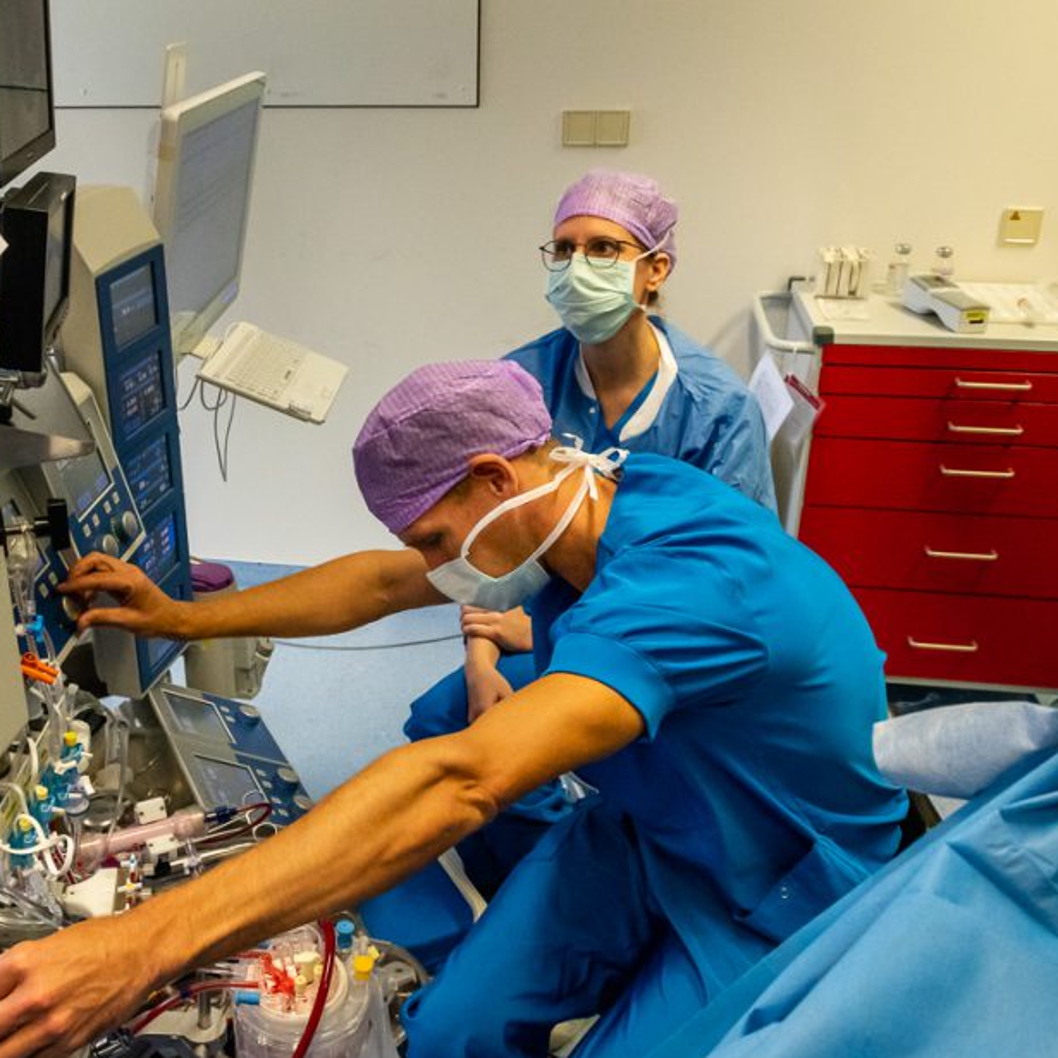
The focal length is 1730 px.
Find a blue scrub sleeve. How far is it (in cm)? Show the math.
Pixel: (661, 635)
Edge pixels: (559, 618), (766, 651)
Size in pixels = sqrt((766 - 559)**2 + (651 - 618)**2) = 210 px
Physical size ~ 17.3 cm
Distance = focal length * physical size / size in pixels = 1730 * 17.3 / 210 = 142.5 cm
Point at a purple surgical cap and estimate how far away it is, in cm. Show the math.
Pixel: (444, 432)
Edge pixels: (358, 487), (532, 377)
Size in pixels = sqrt((532 - 358)**2 + (487 - 377)**2) = 206 px
Physical size ~ 18.5 cm
Distance = focal length * physical size / size in pixels = 1730 * 18.5 / 206 = 155.4 cm
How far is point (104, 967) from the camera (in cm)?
120.5
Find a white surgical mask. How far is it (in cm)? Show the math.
Pixel: (529, 568)
Edge pixels: (458, 602), (608, 449)
Size in pixels = sqrt((608 - 458)**2 + (602 - 449)**2) = 214 px
Physical size ~ 20.1 cm
Distance = focal length * physical size / size in pixels = 1730 * 20.1 / 214 = 162.5 cm
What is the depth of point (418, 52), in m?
2.891
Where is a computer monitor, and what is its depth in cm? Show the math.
Pixel: (207, 202)
Edge pixels: (190, 353), (221, 85)
Size in pixels = sqrt((221 - 190)**2 + (353 - 85)**2) = 270 px
Physical size ~ 32.9 cm
Distance = focal length * physical size / size in pixels = 1730 * 32.9 / 270 = 210.8 cm
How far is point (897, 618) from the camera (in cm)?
280.1
